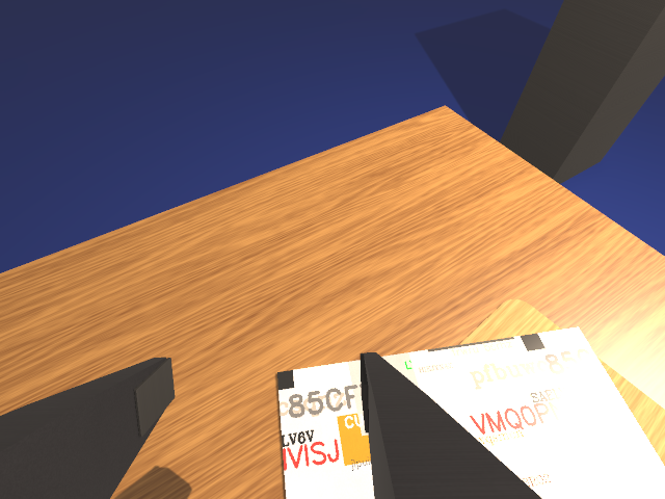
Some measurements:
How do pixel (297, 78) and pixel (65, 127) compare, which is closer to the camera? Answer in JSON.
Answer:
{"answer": "pixel (65, 127)"}
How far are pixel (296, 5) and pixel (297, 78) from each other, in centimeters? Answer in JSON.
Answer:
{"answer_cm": 93}
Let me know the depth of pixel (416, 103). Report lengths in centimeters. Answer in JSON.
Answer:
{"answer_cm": 170}
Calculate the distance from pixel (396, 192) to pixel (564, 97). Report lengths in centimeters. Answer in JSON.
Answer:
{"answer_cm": 112}
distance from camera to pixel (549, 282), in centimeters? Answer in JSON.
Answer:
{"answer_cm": 28}
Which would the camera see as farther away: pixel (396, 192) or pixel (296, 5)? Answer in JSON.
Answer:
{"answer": "pixel (296, 5)"}
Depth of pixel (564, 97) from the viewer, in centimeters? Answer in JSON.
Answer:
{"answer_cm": 114}
